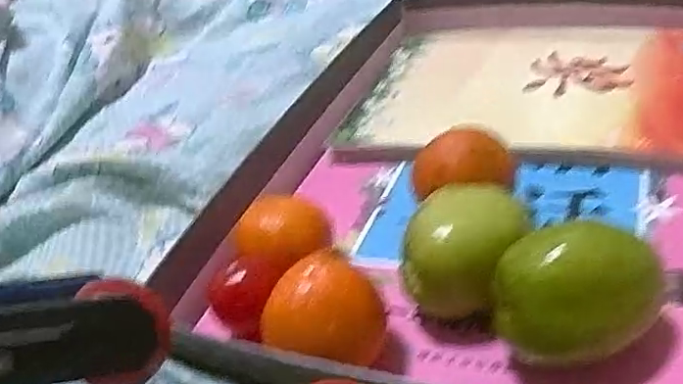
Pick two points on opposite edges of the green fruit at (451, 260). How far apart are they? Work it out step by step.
Actual size ≈ 4.8 cm
Edge pixels: (426, 314), (489, 184)
Size in the image = √((489 - 426)² + (314 - 184)²) = 144 px
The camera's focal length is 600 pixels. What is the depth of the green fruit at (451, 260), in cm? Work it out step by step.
Distance = focal length · actual size / size in the image = 600 · 4.8 / 144 = 20.0 cm
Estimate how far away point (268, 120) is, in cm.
34.0
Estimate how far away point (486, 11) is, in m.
0.36
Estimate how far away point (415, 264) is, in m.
0.19
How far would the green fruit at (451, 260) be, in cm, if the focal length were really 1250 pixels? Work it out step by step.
Distance = focal length · actual size / size in the image = 1250 · 4.8 / 144 = 41.7 cm
